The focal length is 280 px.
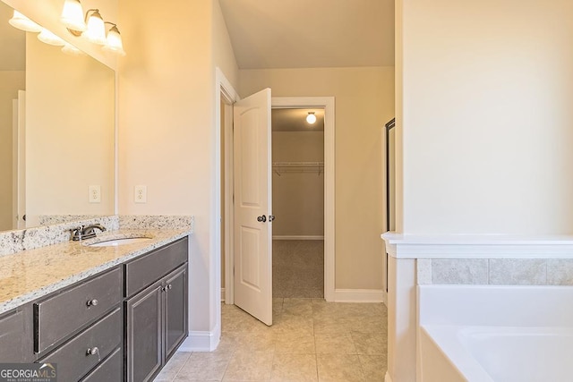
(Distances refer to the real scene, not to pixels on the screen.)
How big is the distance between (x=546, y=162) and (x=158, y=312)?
2416 mm

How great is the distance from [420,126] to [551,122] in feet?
2.43

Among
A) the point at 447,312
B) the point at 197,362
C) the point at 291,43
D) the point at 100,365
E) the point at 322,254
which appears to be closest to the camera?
the point at 100,365

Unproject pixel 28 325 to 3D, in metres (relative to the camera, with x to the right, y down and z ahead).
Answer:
(-0.83, 0.43, 0.90)

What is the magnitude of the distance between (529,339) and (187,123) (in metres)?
2.39

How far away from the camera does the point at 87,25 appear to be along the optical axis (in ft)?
5.70

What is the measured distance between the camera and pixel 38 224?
150 cm

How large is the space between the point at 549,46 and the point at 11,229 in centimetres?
302

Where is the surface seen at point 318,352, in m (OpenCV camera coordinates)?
(0.23, 1.17, 2.03)

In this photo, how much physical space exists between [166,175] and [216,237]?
593 millimetres

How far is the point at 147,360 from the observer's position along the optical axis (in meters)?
1.53

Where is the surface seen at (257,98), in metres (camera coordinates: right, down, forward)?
(-0.26, -0.84, 2.54)

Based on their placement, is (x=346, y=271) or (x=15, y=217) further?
(x=346, y=271)

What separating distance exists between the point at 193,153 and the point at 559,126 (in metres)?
2.29

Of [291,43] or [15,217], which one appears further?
[291,43]

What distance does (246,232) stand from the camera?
2715mm

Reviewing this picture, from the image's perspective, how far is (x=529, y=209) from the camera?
1608mm

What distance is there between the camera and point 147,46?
2.09m

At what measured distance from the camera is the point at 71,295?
41.5 inches

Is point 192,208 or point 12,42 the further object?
point 192,208

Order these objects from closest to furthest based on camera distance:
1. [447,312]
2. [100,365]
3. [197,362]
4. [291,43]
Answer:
[100,365] < [447,312] < [197,362] < [291,43]

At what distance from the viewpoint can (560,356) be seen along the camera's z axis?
1.35 m

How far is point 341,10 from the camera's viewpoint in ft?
7.75
